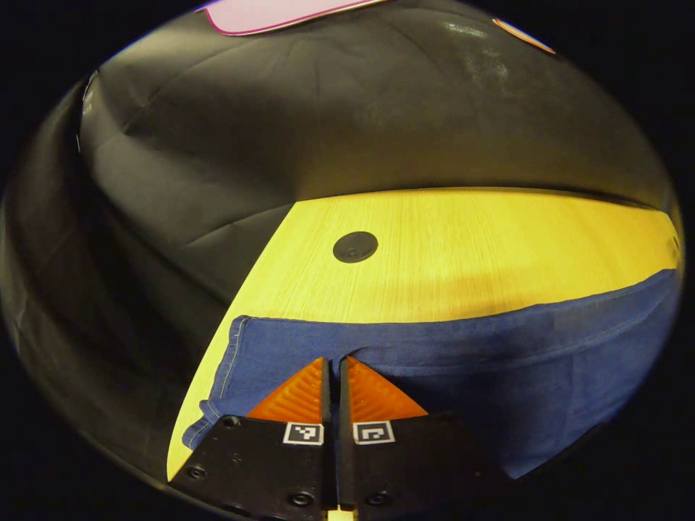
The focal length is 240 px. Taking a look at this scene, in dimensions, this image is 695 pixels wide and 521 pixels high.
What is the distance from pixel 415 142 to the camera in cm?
23.3

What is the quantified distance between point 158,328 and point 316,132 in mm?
595

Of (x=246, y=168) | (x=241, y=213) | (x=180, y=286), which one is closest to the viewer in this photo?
(x=246, y=168)

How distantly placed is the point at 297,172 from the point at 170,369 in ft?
1.95

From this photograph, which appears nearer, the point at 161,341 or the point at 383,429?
the point at 383,429

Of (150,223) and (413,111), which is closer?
(413,111)

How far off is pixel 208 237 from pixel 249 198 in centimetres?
16.5

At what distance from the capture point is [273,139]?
0.26 m

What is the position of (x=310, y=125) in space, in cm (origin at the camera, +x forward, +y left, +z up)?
(23.6, 4.3, 18.7)

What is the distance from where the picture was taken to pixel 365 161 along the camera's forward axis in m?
0.27

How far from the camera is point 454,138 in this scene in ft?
0.69

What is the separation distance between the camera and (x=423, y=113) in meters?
0.20

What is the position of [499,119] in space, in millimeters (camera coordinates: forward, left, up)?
(166, -171, 177)

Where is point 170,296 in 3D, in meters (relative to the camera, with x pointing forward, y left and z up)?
(0.473, 0.464, -0.105)

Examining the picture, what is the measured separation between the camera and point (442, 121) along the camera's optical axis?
0.20 m

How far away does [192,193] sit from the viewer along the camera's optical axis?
1.130 feet

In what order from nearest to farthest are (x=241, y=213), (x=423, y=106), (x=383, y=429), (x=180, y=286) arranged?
1. (x=383, y=429)
2. (x=423, y=106)
3. (x=241, y=213)
4. (x=180, y=286)

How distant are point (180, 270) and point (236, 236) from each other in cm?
25.5

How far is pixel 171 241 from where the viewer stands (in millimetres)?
433

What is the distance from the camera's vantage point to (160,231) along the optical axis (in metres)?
0.41

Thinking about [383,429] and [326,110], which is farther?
[326,110]

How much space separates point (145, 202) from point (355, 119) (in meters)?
0.47

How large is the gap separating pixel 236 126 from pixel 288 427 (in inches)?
13.97
